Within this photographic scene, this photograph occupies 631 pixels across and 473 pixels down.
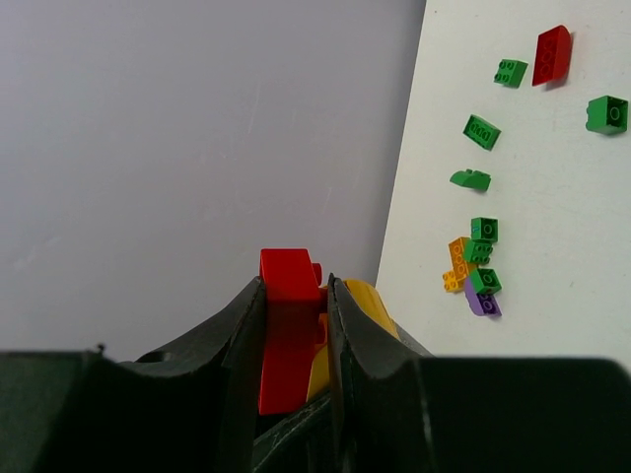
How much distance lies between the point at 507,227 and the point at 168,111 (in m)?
0.61

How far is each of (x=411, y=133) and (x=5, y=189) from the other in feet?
2.50

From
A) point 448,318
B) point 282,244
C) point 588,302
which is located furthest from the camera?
point 282,244

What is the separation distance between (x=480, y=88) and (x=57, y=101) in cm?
71.1

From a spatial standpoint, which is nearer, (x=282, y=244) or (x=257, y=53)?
(x=257, y=53)

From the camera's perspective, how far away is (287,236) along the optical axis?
0.84m

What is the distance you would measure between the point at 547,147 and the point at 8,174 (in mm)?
850

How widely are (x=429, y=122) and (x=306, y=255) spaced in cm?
66.7

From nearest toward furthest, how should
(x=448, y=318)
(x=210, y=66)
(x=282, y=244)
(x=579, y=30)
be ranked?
1. (x=579, y=30)
2. (x=448, y=318)
3. (x=210, y=66)
4. (x=282, y=244)

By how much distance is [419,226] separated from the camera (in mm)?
744

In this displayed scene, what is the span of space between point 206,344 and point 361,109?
81.3 cm

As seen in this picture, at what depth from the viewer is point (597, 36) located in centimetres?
43.1

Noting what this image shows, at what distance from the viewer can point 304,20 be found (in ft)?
2.47

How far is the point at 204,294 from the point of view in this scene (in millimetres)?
816

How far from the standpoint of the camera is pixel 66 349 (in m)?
0.76

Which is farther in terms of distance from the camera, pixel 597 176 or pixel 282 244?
pixel 282 244

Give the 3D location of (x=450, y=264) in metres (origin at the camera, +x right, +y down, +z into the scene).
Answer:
(0.226, 0.037, 0.648)

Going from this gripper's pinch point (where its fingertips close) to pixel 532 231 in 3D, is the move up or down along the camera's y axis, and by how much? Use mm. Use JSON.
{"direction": "up", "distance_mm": 31}

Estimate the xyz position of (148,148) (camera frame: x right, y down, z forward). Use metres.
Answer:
(-0.315, -0.177, 0.722)

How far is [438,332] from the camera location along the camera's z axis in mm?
663

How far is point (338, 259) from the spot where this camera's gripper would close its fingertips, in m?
0.74

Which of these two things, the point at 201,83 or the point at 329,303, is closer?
the point at 329,303

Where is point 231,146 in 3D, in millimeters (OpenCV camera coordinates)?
(-168, -190, 765)

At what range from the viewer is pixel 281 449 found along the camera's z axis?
0.16m

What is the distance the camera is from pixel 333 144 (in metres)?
0.82

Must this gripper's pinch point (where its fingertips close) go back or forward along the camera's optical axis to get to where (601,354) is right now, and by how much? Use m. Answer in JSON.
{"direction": "forward", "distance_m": 0.252}

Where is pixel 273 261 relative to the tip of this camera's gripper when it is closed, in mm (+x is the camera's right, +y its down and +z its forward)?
(-10, -9, -3)
